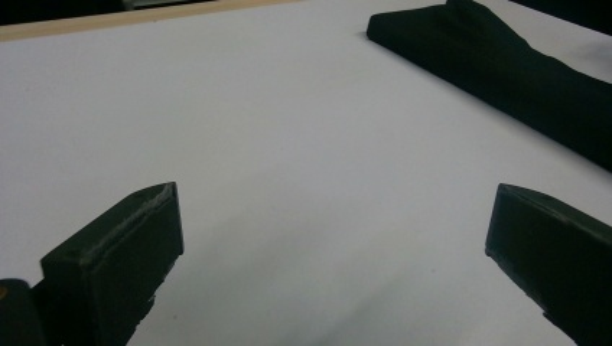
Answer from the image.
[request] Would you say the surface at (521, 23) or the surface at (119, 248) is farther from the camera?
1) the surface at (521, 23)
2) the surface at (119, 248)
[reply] 1
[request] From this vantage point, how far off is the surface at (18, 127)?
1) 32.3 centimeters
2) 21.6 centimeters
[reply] 2
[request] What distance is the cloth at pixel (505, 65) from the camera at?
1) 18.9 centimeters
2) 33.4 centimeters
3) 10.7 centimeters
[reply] 2
